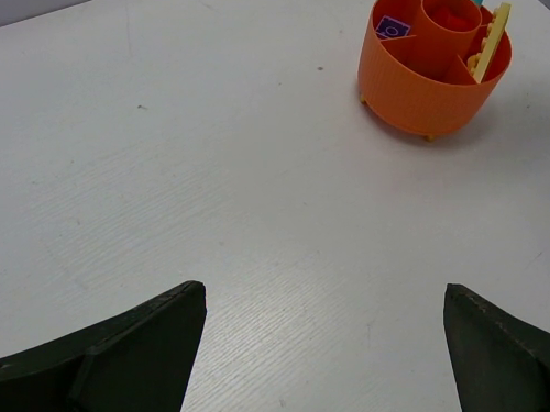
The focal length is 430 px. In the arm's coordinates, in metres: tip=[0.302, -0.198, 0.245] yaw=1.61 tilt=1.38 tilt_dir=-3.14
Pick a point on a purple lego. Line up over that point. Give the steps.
Purple lego: pixel (392, 29)
Spot straight below the gripper: (282, 395)
Error right in the picture: about 0.086 m
Error up in the picture: about 0.364 m
Picture right, in the arm's axes = (cos(yaw), sin(yaw)) = (cos(1.61), sin(1.61)) = (-0.039, 0.999)
Picture up, in the arm's axes = (-sin(yaw), cos(yaw)) = (-0.999, -0.039)
Move = error right * picture right + error up * picture up = 0.086 * (-0.039, 0.999) + 0.364 * (-0.999, -0.039) = (-0.367, 0.072) m
Goal = tip + move = (0.302, -0.198) + (-0.367, 0.072) = (-0.065, -0.126) m
Length of the move = sqrt((-0.367)^2 + 0.072^2) = 0.374 m
Already lined up (within 0.02 m)? 0.374 >= 0.02, so no
